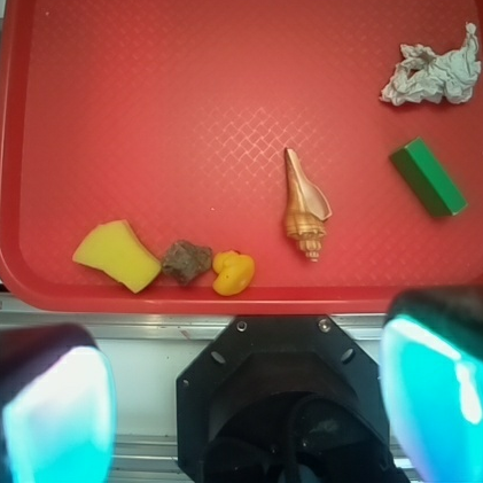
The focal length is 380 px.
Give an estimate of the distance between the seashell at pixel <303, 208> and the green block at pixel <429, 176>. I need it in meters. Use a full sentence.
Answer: The estimated distance from the green block at pixel <429, 176> to the seashell at pixel <303, 208> is 0.091 meters.
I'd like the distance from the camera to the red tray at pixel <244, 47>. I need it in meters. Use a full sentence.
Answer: The distance between the lens and the red tray at pixel <244, 47> is 0.295 meters.
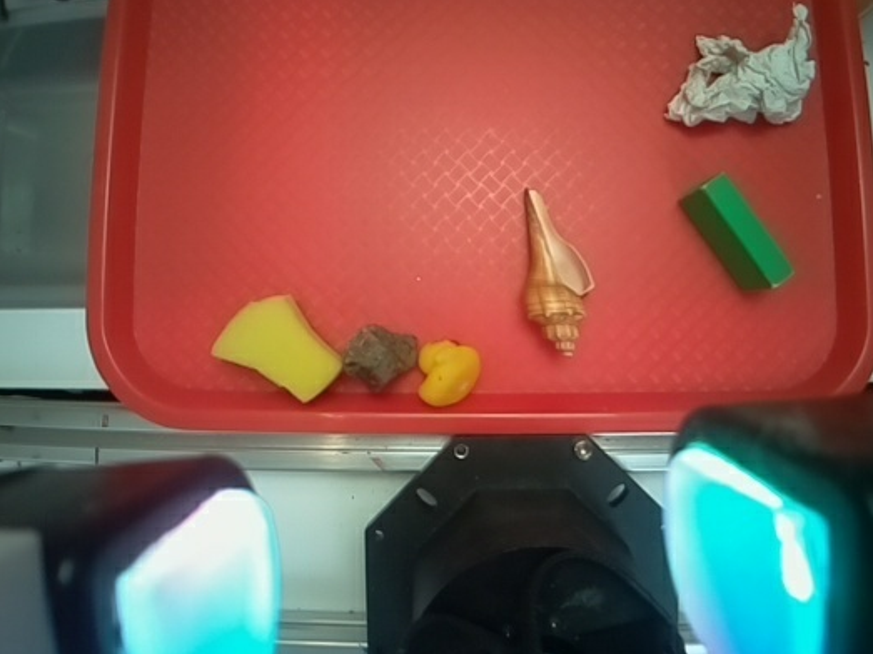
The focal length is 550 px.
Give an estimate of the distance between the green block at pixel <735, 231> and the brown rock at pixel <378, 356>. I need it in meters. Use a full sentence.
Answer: The estimated distance from the brown rock at pixel <378, 356> to the green block at pixel <735, 231> is 0.180 meters.
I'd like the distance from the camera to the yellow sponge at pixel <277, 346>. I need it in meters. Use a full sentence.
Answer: The distance between the lens and the yellow sponge at pixel <277, 346> is 0.262 meters.
